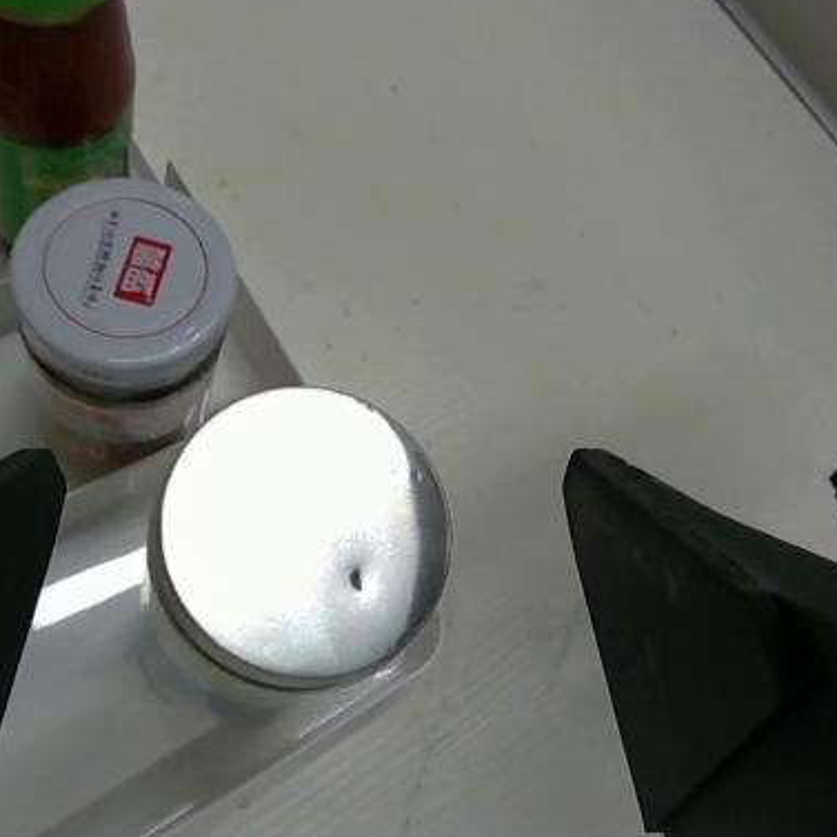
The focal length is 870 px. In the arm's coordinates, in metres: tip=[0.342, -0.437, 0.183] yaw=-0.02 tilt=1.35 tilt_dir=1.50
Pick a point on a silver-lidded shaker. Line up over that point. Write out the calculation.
Silver-lidded shaker: pixel (294, 538)
Going straight down, the gripper lands at: (287, 503)
Error right in the picture: about 0.001 m
Error up in the picture: about -0.006 m
Picture right, in the arm's axes = (cos(yaw), sin(yaw)) = (cos(-0.02), sin(-0.02)) = (1.000, -0.020)
Picture up, in the arm's axes = (-sin(yaw), cos(yaw)) = (0.020, 1.000)
Move = error right * picture right + error up * picture up = 0.001 * (1.000, -0.020) + (-0.006) * (0.020, 1.000) = (0.001, -0.006) m
New position = tip + move = (0.342, -0.437) + (0.001, -0.006) = (0.343, -0.443) m
Distance to move = sqrt(0.001^2 + (-0.006)^2) = 0.006 m
Lined up to begin with (within 0.02 m)? 0.006 < 0.02, so yes
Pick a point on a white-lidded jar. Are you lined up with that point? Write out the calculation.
White-lidded jar: pixel (118, 287)
Going straight down, the gripper lands at: (287, 503)
Error right in the picture: about -0.039 m
Error up in the picture: about 0.075 m
Picture right, in the arm's axes = (cos(yaw), sin(yaw)) = (cos(-0.02), sin(-0.02)) = (1.000, -0.020)
Picture up, in the arm's axes = (-sin(yaw), cos(yaw)) = (0.020, 1.000)
Move = error right * picture right + error up * picture up = -0.039 * (1.000, -0.020) + 0.075 * (0.020, 1.000) = (-0.037, 0.076) m
New position = tip + move = (0.342, -0.437) + (-0.037, 0.076) = (0.305, -0.361) m
Distance to move = sqrt((-0.037)^2 + 0.076^2) = 0.085 m
Lined up (within 0.02 m)? 0.085 >= 0.02, so no
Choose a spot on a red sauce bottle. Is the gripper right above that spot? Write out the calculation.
Red sauce bottle: pixel (45, 29)
Going straight down, the gripper lands at: (287, 503)
Error right in the picture: about -0.065 m
Error up in the picture: about 0.131 m
Picture right, in the arm's axes = (cos(yaw), sin(yaw)) = (cos(-0.02), sin(-0.02)) = (1.000, -0.020)
Picture up, in the arm's axes = (-sin(yaw), cos(yaw)) = (0.020, 1.000)
Move = error right * picture right + error up * picture up = -0.065 * (1.000, -0.020) + 0.131 * (0.020, 1.000) = (-0.062, 0.132) m
New position = tip + move = (0.342, -0.437) + (-0.062, 0.132) = (0.280, -0.305) m
Distance to move = sqrt((-0.062)^2 + 0.132^2) = 0.146 m
Lined up (within 0.02 m)? 0.146 >= 0.02, so no
